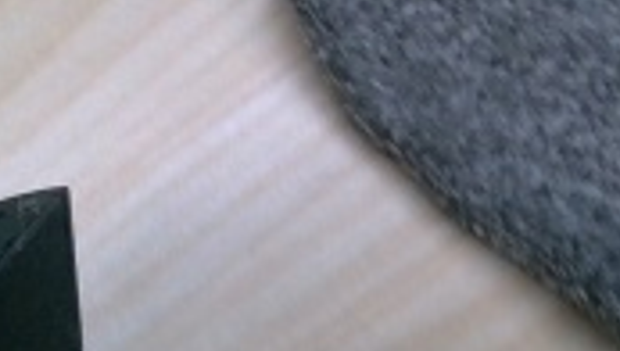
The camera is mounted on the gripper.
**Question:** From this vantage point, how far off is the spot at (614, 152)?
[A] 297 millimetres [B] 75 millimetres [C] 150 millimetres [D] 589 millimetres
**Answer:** [C]

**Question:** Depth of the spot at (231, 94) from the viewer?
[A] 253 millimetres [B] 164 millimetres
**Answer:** [B]

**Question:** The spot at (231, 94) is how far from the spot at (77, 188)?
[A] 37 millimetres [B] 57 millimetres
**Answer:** [A]

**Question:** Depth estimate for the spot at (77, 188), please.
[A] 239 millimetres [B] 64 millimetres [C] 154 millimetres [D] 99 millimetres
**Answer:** [C]

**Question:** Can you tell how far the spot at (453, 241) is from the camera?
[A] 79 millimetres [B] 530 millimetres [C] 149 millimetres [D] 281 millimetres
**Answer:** [C]

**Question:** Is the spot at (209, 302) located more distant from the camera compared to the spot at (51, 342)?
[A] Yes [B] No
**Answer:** [A]

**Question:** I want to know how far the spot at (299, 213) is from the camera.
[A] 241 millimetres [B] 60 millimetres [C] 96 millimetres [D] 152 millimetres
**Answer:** [D]

